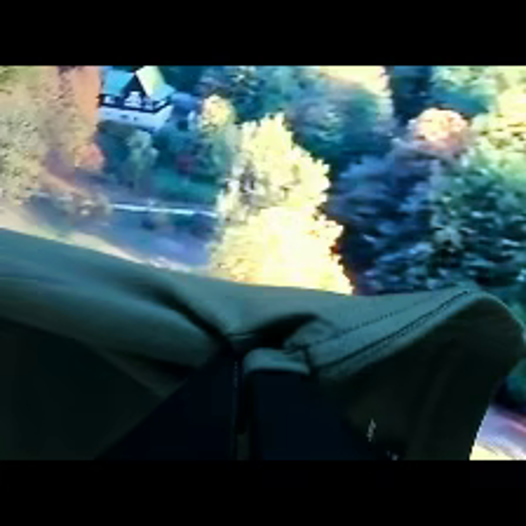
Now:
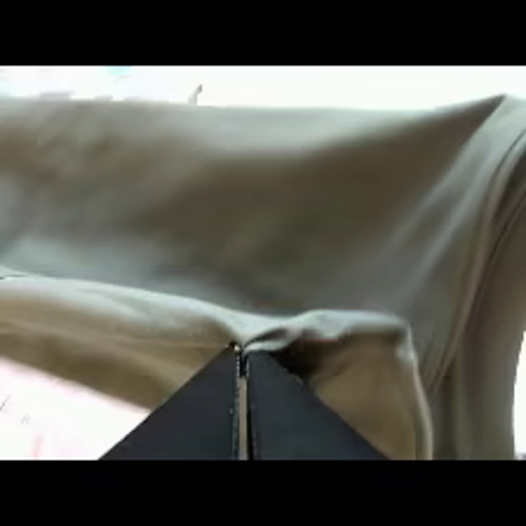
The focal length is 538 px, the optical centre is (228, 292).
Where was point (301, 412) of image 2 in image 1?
on the gripper
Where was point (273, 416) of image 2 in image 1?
on the gripper
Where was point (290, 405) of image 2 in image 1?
on the gripper
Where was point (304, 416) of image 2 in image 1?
on the gripper
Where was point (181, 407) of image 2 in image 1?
on the gripper
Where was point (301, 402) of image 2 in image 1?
on the gripper
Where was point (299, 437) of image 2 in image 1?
on the gripper
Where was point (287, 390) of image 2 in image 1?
on the gripper
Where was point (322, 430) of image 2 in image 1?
on the gripper
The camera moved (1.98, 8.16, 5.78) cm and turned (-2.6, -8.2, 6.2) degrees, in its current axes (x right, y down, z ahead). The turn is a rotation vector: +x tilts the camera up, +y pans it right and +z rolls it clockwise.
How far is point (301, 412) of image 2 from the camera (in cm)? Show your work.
Match in image 1: it moves with the camera, so can't triangulate
Depth ≈ 11.7 cm
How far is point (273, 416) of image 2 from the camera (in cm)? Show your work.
Match in image 1: it moves with the camera, so can't triangulate
Depth ≈ 11.5 cm
